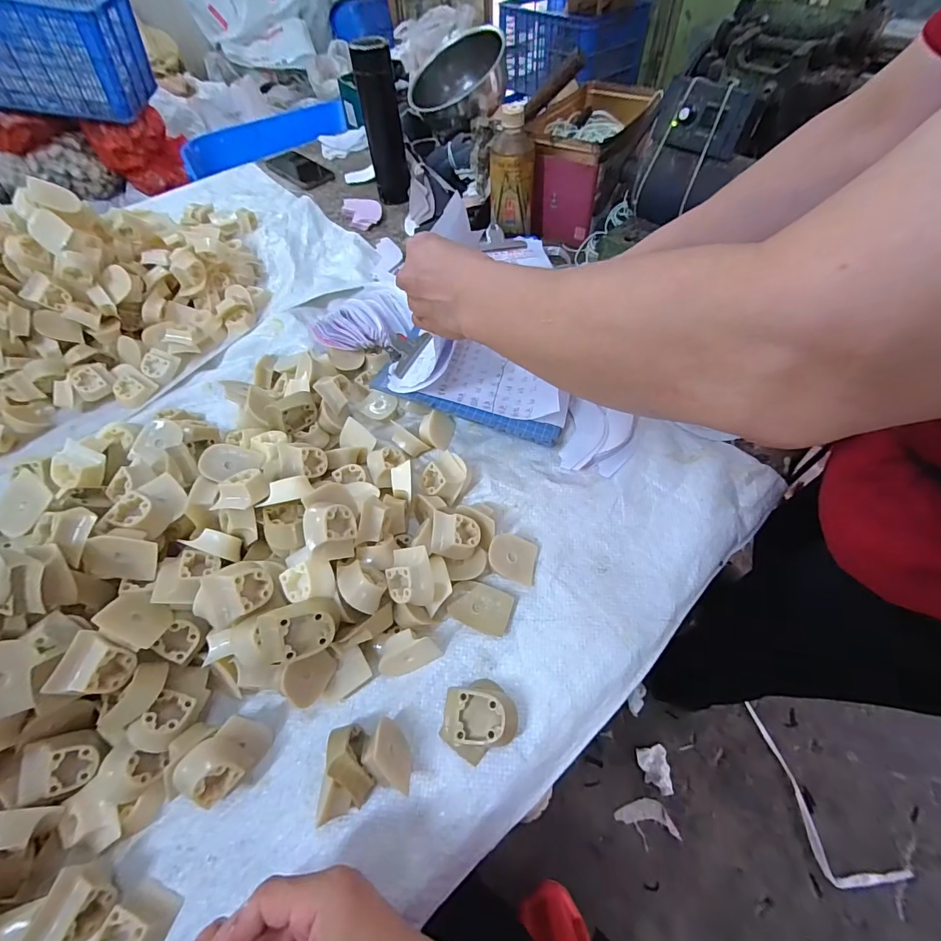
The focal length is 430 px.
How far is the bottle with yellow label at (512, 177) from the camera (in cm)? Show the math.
Opposite edges: (512, 102), (512, 235)
Real size across the view ≈ 19.9 cm
Size in the image = 235 − 102 = 133 px
Distance from the camera = focal length × real size / size in the image = 430 × 19.9 / 133 = 64.3 cm
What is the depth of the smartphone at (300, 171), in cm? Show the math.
Opposite edges: (265, 163), (335, 178)
Real size across the view ≈ 15.3 cm
Size in the image = √((335 − 265)² + (178 − 163)²) = 72 px
Distance from the camera = focal length × real size / size in the image = 430 × 15.3 / 72 = 91.4 cm
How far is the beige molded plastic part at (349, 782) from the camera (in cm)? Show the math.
Opposite edges: (354, 724), (340, 816)
Real size across the view ≈ 6.9 cm
Size in the image = √((354 − 340)² + (816 − 724)²) = 93 px
Distance from the camera = focal length × real size / size in the image = 430 × 6.9 / 93 = 31.9 cm
